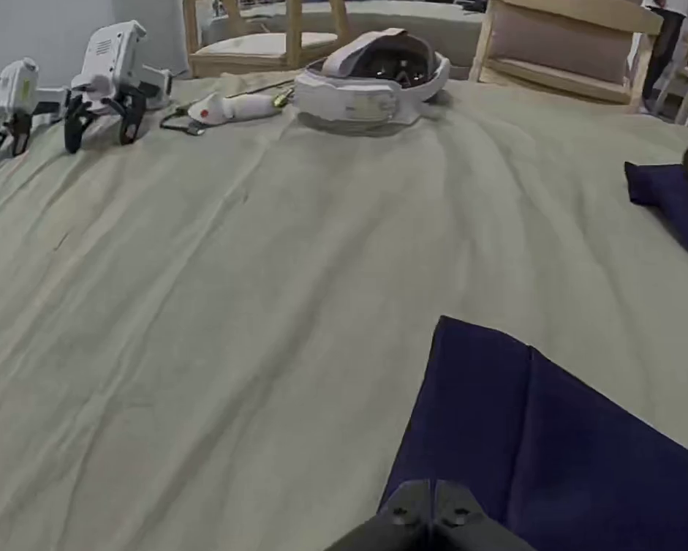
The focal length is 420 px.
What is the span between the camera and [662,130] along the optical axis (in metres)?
0.624

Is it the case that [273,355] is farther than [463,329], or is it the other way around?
[273,355]

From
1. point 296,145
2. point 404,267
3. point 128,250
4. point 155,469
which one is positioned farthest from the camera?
point 296,145

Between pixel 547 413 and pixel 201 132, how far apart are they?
0.562 m

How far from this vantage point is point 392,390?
0.744 ft

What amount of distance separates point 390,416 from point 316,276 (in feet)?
0.414

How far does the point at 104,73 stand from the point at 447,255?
0.601m

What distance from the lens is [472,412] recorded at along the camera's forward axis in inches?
6.67

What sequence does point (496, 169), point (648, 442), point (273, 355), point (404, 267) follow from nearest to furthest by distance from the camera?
1. point (648, 442)
2. point (273, 355)
3. point (404, 267)
4. point (496, 169)

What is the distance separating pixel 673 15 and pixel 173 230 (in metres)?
2.998

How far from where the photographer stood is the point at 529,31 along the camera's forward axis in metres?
0.978

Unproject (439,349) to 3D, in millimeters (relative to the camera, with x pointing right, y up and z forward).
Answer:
(45, -35, 192)

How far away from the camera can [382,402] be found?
0.221 meters

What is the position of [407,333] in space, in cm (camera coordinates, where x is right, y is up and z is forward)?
(4.0, -3.6, 25.8)

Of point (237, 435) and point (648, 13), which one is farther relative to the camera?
point (648, 13)

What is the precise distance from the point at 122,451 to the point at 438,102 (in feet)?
2.054

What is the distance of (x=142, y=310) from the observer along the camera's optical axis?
29.1 centimetres

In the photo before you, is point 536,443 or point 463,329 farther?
point 463,329

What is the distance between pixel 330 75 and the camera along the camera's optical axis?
1.656 feet

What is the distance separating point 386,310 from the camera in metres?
0.275

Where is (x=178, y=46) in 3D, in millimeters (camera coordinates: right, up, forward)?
(-1393, 1809, 2905)

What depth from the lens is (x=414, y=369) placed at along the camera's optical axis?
9.30 inches

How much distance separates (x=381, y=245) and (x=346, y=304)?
2.78 inches
